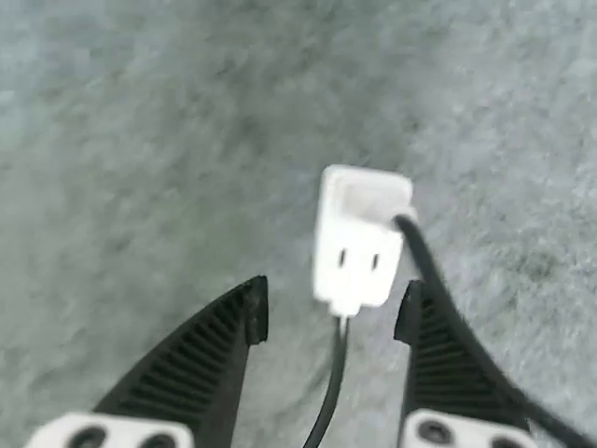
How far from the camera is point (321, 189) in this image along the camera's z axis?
0.166 meters

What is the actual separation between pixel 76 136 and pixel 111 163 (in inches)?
0.60

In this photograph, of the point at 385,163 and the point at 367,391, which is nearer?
the point at 385,163

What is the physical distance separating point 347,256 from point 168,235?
0.072m

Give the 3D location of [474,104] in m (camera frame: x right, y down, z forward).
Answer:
(0.064, -0.046, 0.162)

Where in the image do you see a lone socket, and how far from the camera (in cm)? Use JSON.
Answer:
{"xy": [359, 232], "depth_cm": 14.7}

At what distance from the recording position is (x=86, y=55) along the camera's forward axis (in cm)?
15.2

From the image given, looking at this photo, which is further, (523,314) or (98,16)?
(523,314)

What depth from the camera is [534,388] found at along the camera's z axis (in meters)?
0.188

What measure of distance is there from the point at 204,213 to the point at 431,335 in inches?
3.94

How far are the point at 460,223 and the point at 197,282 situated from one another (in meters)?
0.110

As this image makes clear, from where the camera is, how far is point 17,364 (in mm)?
176

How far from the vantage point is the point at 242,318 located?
11.0cm

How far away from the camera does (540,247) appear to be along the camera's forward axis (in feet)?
0.572

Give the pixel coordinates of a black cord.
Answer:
(437, 300)

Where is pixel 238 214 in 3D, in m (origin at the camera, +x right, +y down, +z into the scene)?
(-0.027, -0.004, 0.167)

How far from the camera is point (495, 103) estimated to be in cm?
16.2

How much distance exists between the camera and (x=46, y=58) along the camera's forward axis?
151 mm

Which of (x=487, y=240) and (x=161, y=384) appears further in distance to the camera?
(x=487, y=240)
